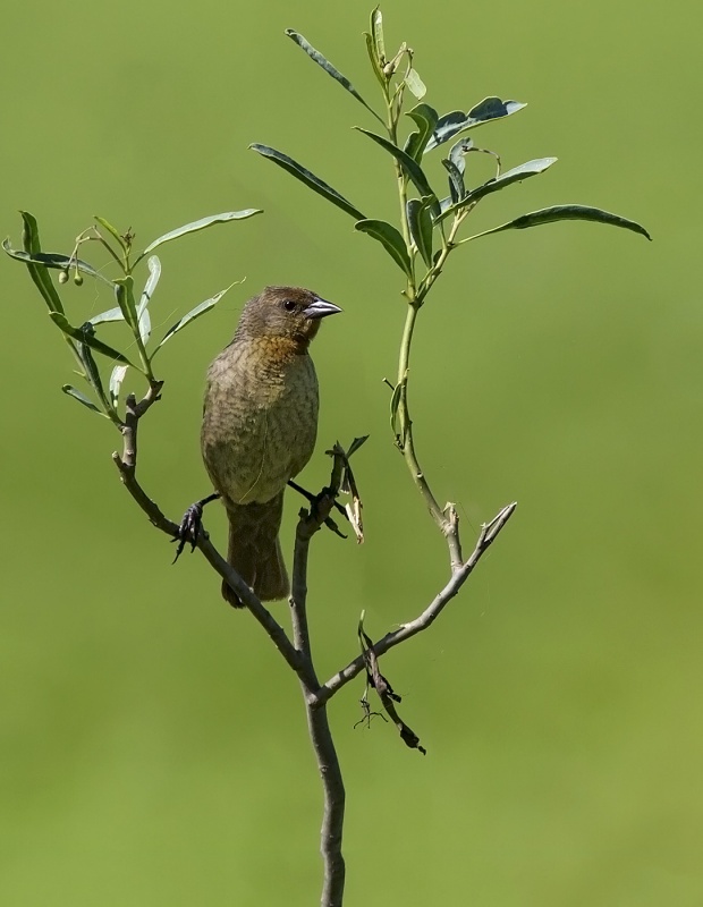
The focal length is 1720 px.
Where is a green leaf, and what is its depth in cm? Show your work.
Pixel: (567, 214)
Endpoints: (469, 237), (640, 223)
Span in pixels = sqrt((640 - 469)**2 + (237 - 223)**2) = 172 px
Physical span ~ 8.3 cm
Depth = focal length * physical span / span in pixels = 1720 * 8.3 / 172 = 83.0 cm
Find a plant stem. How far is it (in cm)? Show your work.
Pixel: (407, 418)
Endpoints: (409, 303), (439, 527)
Span in pixels = sqrt((439 - 409)**2 + (527 - 303)**2) = 226 px
Physical span ~ 11.2 cm
Depth = focal length * physical span / span in pixels = 1720 * 11.2 / 226 = 85.2 cm
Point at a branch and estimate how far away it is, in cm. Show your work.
Pixel: (203, 537)
Endpoints: (126, 401), (296, 671)
Span in pixels = sqrt((296 - 126)**2 + (671 - 401)**2) = 319 px
Physical span ~ 16.0 cm
Depth = focal length * physical span / span in pixels = 1720 * 16.0 / 319 = 86.3 cm
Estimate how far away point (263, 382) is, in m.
1.23
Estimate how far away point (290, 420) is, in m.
1.22
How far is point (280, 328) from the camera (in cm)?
126.0
